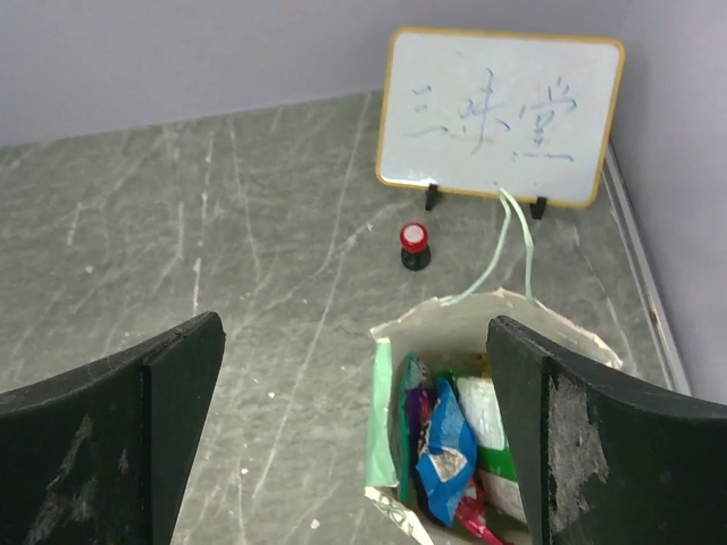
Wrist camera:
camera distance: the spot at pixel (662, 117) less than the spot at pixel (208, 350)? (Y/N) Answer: N.
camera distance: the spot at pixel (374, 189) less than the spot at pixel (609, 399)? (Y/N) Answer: N.
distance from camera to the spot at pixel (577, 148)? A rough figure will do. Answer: About 583 millimeters.
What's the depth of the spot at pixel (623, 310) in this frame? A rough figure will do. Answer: About 561 millimeters.
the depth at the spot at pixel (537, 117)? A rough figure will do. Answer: About 587 millimeters.
